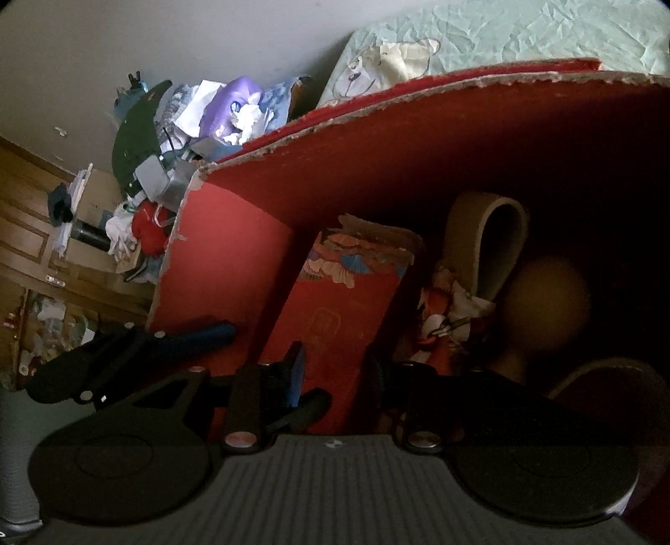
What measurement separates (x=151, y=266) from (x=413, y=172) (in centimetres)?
59.7

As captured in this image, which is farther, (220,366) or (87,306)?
(87,306)

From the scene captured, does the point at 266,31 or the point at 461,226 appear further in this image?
the point at 266,31

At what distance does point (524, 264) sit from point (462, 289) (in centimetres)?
3.4

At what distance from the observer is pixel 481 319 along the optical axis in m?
0.127

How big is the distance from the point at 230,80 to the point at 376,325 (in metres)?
0.708

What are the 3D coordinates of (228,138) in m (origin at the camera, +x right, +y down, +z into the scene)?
(-0.184, -0.229, 0.483)

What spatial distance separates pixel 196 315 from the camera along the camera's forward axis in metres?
0.199

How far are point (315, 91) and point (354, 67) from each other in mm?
162

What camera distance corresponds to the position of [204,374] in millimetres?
81

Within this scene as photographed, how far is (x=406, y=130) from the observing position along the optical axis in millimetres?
122

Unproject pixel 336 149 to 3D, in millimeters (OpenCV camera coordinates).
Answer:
(0, -60, 146)

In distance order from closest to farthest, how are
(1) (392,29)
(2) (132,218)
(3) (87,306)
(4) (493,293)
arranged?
(4) (493,293), (1) (392,29), (2) (132,218), (3) (87,306)

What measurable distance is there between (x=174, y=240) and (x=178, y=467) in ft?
0.560

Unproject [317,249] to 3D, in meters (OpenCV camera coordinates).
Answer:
(-0.013, -0.016, 0.222)

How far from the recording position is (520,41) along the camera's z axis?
221 millimetres

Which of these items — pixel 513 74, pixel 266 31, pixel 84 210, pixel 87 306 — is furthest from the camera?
pixel 87 306

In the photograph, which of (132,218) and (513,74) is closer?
(513,74)

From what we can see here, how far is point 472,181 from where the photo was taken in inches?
5.71

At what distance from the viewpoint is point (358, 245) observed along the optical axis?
203mm

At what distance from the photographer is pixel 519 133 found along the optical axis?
10.3cm

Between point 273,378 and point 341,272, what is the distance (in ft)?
0.395

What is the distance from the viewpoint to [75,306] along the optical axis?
1.718 meters
